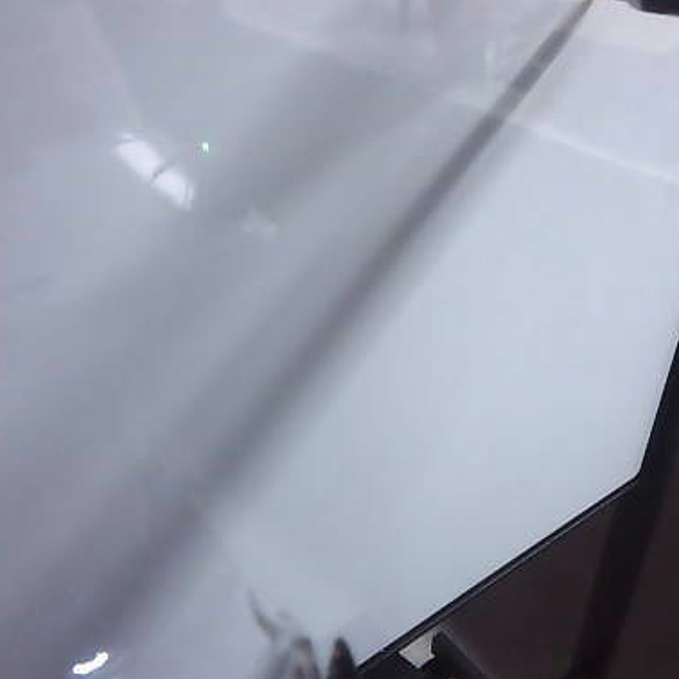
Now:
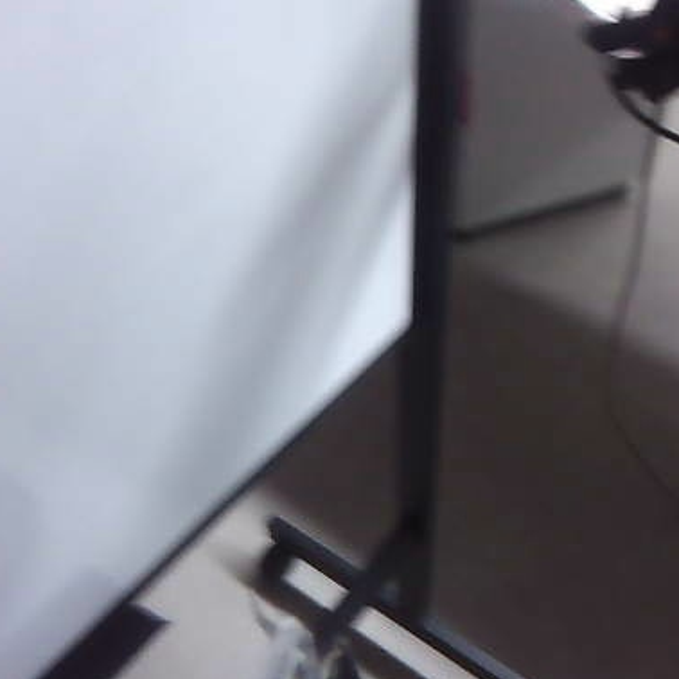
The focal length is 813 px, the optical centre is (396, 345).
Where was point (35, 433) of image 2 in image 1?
[395, 495]
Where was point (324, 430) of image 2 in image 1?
hidden
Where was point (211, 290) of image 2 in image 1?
[523, 417]
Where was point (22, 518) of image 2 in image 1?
[365, 557]
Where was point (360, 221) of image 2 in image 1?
[629, 386]
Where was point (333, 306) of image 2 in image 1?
[592, 450]
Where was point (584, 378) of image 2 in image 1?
out of view
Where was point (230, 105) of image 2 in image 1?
[578, 287]
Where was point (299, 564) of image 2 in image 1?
out of view
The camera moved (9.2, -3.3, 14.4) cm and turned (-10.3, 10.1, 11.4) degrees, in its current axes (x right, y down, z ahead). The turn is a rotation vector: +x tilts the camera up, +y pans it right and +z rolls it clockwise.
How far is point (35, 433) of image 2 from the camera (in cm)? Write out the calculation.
Match in image 1: (395, 495)
Lens distortion: small
With the camera's turn undone = (395, 495) rotated by (10.3, -10.1, -11.4) degrees = (267, 360)
Disparity in x = 267 - 35 = 232 px
Pixels from centre = 267 - 396 = -129 px
Depth = (focal length * move right - pixels from centre * move ahead) / disparity = (813 * 9.2 - (-129) * 14.4) / 232 = (7479.6 - (-1857.6)) / 232 = 9337.2 / 232 = 40.2 cm
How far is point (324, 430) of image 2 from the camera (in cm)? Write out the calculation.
Match in image 1: hidden, so can't triangulate
Estimated depth ~ 149.7 cm
